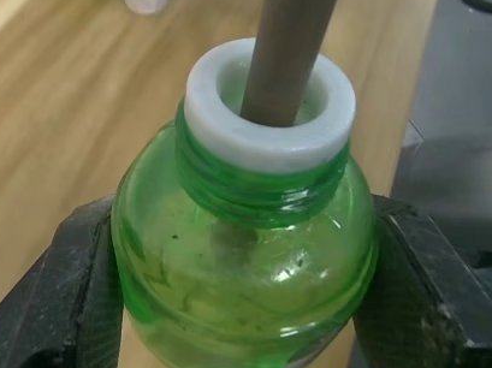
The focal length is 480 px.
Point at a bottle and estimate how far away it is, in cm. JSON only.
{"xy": [243, 220], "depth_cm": 6.6}
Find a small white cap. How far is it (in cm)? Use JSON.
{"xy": [298, 148], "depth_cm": 5.8}
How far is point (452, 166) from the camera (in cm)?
37.0
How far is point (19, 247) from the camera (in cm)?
21.1
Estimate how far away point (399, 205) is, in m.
0.077
